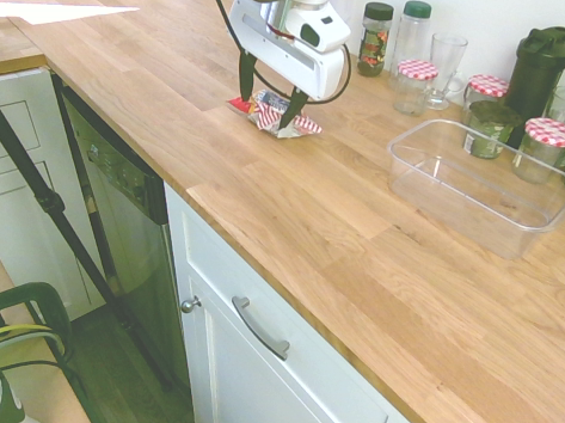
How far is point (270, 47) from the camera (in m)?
0.685
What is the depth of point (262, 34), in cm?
68.7
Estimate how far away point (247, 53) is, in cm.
72.7
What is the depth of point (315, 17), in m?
0.623
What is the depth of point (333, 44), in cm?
62.4
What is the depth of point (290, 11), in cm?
61.0
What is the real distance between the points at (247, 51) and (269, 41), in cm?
5.9
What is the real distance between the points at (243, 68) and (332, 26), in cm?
18.4
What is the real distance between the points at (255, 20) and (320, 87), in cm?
14.4
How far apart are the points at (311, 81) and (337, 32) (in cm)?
7.7
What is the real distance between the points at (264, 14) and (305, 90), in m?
0.117
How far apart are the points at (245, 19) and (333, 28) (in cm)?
14.7
